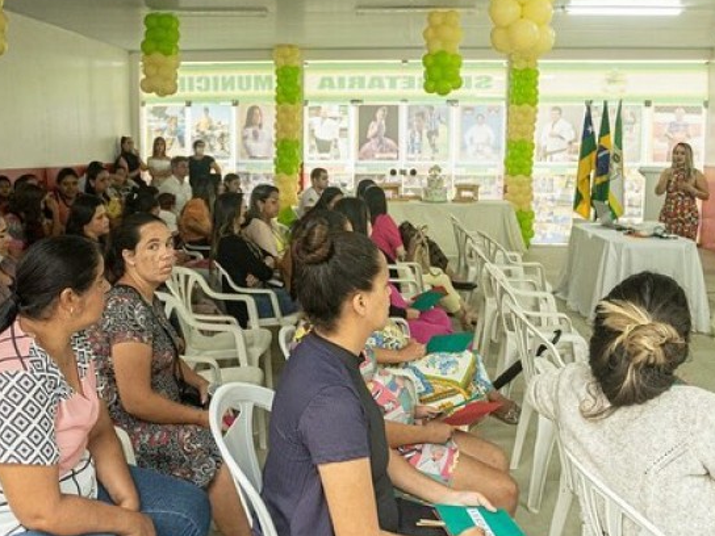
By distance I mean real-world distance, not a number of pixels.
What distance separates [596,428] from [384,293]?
0.53 m

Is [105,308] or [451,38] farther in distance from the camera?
[451,38]

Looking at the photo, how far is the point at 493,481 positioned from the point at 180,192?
267 inches

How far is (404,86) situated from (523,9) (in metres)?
7.21

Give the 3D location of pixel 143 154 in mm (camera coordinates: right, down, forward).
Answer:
(-3755, -2016, 12045)

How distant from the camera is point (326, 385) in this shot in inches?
53.7

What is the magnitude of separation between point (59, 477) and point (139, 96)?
437 inches

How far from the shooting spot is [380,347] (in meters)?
2.72

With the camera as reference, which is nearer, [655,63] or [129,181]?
[129,181]

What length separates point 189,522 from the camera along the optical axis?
1906 millimetres

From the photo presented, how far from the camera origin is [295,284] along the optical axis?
1.67 metres

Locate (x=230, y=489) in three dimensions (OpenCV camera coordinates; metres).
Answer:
(-0.41, 0.70, 2.27)

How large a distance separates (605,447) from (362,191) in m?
3.86

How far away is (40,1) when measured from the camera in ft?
23.7

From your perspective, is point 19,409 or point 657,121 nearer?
point 19,409

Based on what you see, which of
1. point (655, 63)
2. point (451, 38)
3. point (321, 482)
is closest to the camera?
point (321, 482)

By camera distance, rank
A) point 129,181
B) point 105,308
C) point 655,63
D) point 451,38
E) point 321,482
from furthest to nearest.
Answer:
point 655,63, point 129,181, point 451,38, point 105,308, point 321,482

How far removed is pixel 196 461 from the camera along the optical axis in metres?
2.18

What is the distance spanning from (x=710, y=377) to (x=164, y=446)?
3591mm

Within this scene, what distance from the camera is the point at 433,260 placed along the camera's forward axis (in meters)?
5.65

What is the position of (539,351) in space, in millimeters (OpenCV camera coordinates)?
(848, 382, 3267)

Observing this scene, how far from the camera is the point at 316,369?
1.39m

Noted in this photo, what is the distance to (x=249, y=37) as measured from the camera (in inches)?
384
